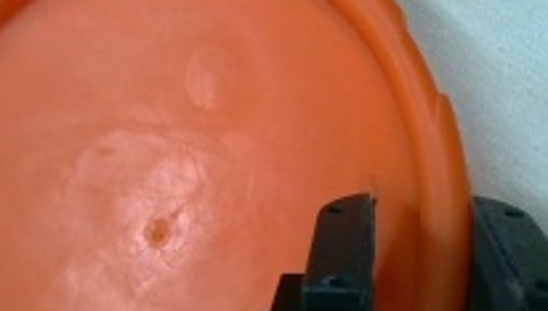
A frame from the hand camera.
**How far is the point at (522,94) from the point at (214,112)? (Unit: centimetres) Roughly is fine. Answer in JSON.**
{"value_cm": 7}

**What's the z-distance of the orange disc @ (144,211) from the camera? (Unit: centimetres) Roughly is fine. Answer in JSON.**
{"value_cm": 13}

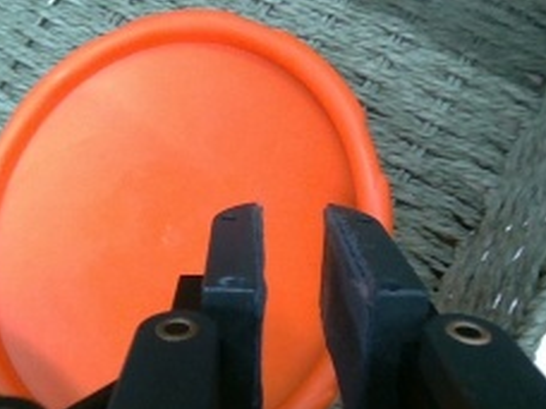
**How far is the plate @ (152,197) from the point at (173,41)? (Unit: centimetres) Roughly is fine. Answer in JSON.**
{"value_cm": 5}

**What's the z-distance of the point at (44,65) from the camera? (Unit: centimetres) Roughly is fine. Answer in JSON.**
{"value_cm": 20}

